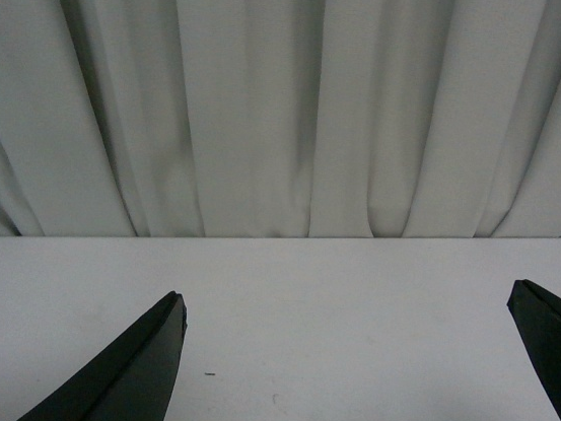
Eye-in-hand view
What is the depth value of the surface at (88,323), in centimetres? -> roughly 45.4 cm
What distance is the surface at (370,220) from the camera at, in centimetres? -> roughly 53.9 cm
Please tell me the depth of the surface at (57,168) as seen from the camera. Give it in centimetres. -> roughly 50.9 cm
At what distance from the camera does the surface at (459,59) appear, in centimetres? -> roughly 38.6 cm
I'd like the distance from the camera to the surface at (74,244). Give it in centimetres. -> roughly 57.4 cm
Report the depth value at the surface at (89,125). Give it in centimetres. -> roughly 47.1 cm
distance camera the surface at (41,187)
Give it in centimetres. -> roughly 53.0 cm
